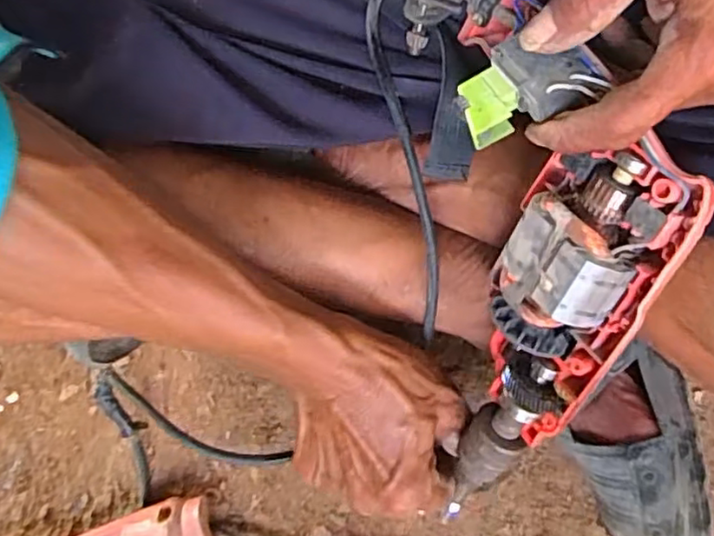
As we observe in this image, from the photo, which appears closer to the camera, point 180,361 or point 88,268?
point 88,268

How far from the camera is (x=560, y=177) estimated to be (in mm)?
298

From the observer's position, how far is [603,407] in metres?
0.329

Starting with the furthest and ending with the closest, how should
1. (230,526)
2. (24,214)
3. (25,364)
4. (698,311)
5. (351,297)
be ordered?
1. (25,364)
2. (230,526)
3. (351,297)
4. (698,311)
5. (24,214)

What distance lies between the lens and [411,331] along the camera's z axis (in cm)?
37.6

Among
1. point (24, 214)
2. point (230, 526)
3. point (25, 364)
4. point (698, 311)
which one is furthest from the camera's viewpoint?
point (25, 364)

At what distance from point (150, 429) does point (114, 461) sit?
3.3cm

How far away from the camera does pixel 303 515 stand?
437mm

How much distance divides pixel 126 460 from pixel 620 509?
1.049 ft

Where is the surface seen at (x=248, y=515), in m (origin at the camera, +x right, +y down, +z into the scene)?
(-0.064, 0.156, 0.445)

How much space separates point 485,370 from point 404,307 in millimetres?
89

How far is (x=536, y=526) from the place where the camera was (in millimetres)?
407

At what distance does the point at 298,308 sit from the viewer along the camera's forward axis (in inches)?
12.17

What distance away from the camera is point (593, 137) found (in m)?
0.250

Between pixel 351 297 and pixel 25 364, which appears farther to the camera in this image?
pixel 25 364

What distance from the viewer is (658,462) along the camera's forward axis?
0.304 meters

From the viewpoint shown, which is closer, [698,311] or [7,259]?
[7,259]

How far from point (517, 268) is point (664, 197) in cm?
7.4

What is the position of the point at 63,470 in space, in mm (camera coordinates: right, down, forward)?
(-190, 132, 483)

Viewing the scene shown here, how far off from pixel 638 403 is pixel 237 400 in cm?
26.2

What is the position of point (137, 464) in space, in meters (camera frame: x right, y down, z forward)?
(-0.136, 0.124, 0.458)

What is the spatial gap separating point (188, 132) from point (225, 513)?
0.256 metres

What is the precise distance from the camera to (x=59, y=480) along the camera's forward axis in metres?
0.483
